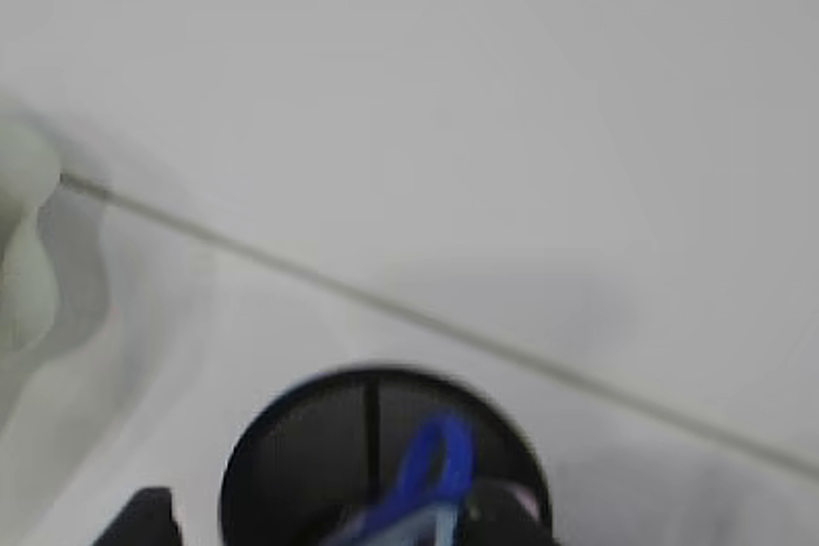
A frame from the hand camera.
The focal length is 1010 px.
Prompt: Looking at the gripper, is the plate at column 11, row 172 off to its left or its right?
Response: Left.

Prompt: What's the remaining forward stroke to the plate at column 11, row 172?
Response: 0.292 m from the fingertips.

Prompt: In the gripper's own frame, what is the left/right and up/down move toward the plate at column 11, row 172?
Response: Go 0.114 m left and 0.049 m down.

